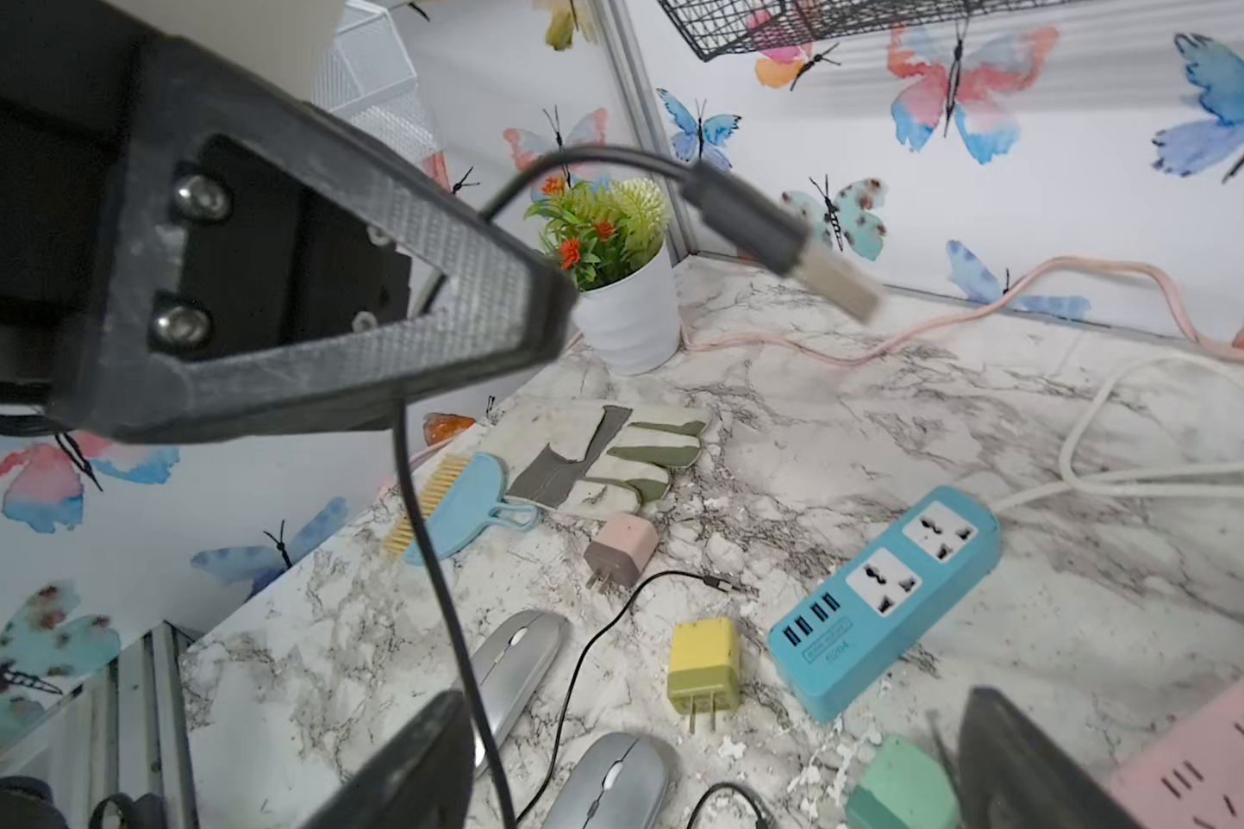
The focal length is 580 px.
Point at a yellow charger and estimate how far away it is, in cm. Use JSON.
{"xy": [703, 661], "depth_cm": 35.2}
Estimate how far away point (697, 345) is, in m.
0.656
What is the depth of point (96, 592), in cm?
53.7
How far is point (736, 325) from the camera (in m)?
0.668
